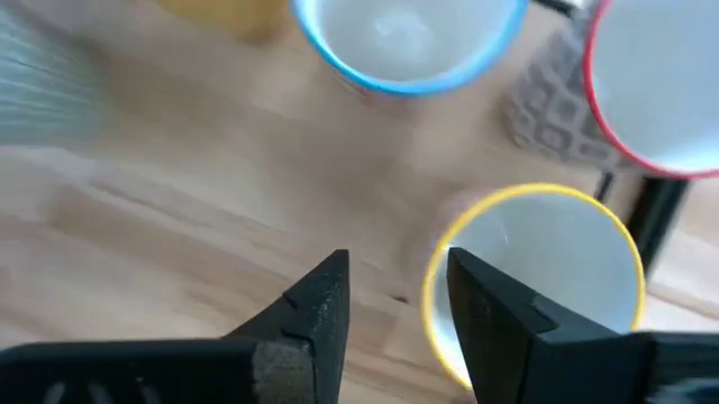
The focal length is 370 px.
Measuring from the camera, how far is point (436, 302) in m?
0.14

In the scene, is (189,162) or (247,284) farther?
(247,284)

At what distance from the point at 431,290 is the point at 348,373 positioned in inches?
7.76

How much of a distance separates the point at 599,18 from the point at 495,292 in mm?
110

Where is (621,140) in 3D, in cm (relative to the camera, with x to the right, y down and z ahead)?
(9.2, -2.2, 13.0)

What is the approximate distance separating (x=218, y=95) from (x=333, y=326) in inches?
7.91

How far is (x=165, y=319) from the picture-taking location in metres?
0.29

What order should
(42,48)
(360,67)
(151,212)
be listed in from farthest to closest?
1. (151,212)
2. (42,48)
3. (360,67)

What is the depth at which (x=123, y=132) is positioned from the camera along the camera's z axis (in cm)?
23.1

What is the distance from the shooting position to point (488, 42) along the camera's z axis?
0.13 meters

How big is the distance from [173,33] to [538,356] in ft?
0.85

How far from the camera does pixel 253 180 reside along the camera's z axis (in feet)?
0.77

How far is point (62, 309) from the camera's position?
286mm

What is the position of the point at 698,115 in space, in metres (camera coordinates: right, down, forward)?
(0.118, -0.031, 0.129)

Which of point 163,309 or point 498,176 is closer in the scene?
point 498,176

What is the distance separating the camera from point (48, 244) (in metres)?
0.28

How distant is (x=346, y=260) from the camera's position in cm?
9.5
